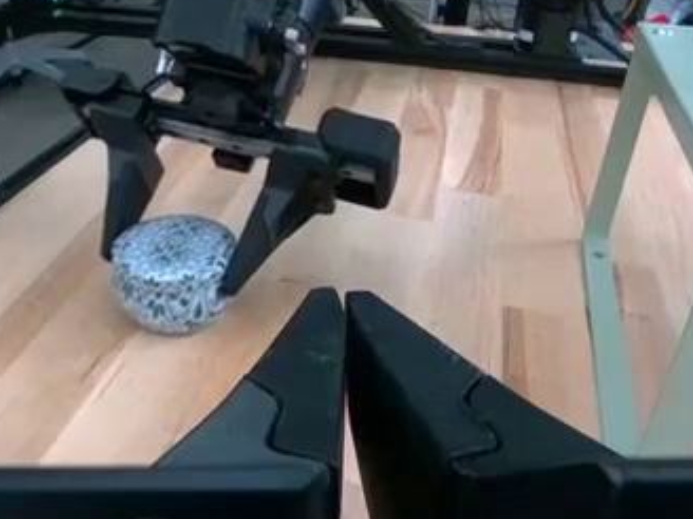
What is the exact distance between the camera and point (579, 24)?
721 millimetres

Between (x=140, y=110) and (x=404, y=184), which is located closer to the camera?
(x=140, y=110)

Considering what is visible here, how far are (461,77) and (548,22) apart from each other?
0.102 meters

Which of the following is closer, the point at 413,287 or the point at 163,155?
the point at 413,287

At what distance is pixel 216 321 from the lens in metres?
0.356

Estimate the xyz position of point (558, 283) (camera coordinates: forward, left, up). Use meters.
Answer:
(0.408, -0.121, -0.013)

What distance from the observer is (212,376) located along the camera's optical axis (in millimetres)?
322

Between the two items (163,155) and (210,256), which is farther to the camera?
(163,155)

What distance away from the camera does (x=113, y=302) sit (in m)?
0.361

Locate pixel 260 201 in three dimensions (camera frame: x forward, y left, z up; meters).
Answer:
(0.341, 0.043, 0.029)

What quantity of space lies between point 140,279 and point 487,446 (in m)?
0.280

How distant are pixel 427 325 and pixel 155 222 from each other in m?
0.152

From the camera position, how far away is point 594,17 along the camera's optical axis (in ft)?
2.381

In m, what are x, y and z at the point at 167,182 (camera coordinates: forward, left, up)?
(0.482, 0.128, 0.055)

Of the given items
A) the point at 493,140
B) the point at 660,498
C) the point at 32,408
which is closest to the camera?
the point at 660,498

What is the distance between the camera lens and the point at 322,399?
7.1 centimetres

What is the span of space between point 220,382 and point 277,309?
0.062m

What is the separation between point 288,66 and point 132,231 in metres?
0.116

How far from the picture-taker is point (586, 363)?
0.351 m

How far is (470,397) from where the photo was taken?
73 millimetres

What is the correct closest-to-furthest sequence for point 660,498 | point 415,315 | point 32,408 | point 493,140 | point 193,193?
point 660,498 < point 32,408 < point 415,315 < point 193,193 < point 493,140

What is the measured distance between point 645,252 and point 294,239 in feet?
0.715

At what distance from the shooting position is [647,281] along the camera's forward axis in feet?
1.357
